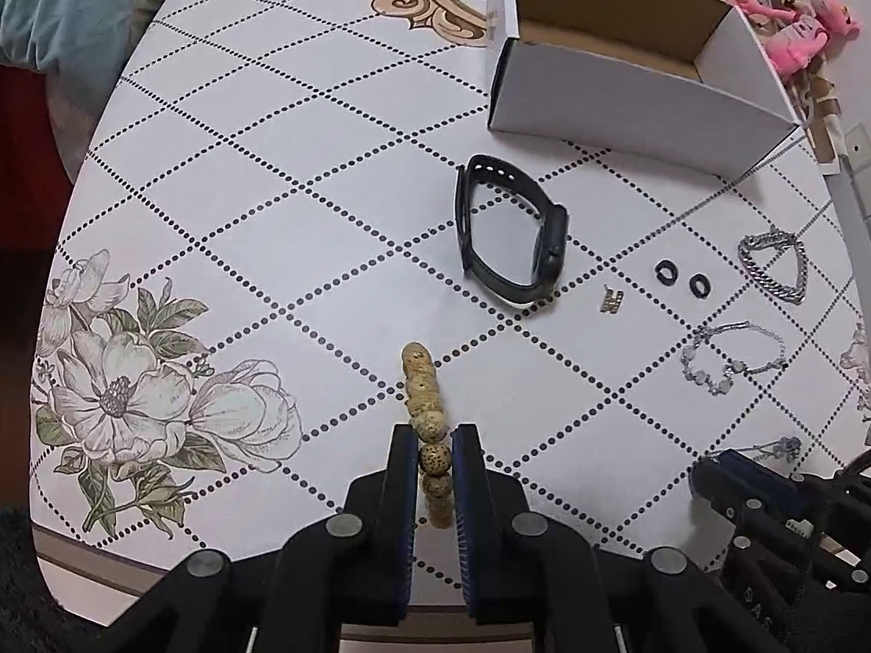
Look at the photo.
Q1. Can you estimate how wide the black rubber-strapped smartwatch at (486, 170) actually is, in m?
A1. 0.05 m.

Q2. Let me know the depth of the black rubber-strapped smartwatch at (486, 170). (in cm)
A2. 22 cm.

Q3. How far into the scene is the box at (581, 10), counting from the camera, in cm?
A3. 25 cm.

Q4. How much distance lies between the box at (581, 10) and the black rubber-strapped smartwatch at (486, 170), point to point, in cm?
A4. 16 cm.

